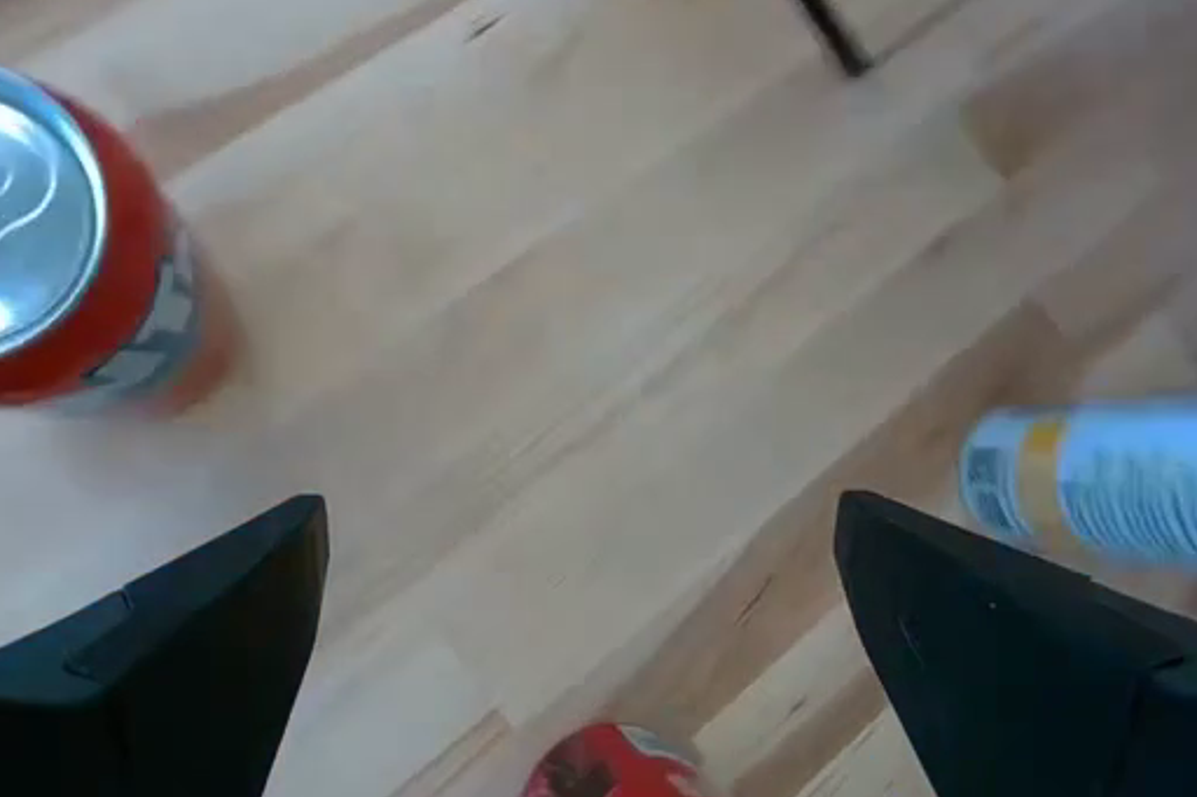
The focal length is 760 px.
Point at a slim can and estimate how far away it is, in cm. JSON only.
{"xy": [1121, 480], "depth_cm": 24.2}
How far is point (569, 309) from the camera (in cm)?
27.8
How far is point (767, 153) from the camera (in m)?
0.299
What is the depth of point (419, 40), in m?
0.273
